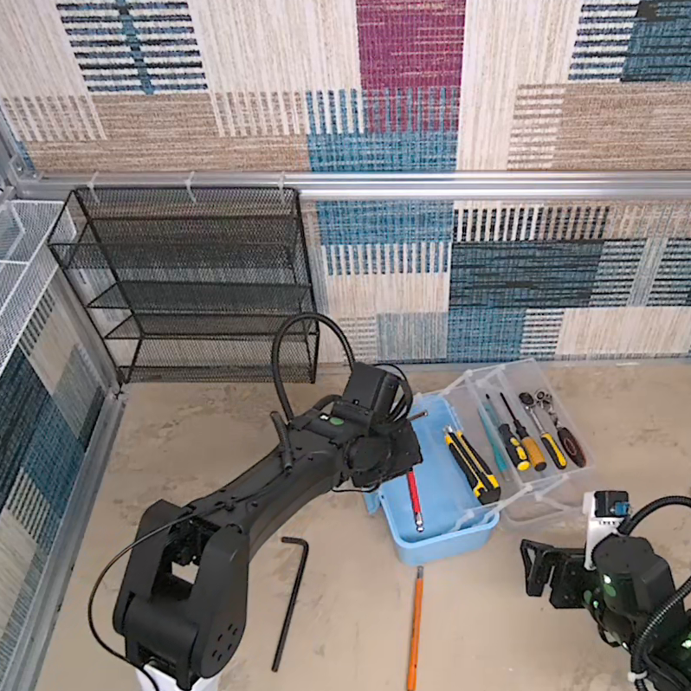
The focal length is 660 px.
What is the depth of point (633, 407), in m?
1.179
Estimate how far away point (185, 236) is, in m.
1.054
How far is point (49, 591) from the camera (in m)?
1.008
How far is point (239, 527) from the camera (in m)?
0.545
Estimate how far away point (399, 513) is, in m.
0.935
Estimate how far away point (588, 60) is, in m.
0.848
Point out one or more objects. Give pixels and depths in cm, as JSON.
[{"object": "black mesh shelf rack", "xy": [181, 283], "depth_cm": 112.6}]
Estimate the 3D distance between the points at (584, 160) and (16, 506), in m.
0.980
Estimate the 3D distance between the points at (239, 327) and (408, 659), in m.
0.656
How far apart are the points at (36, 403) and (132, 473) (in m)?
0.180
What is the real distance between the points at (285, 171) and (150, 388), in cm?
50.2
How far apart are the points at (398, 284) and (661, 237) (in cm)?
43.9
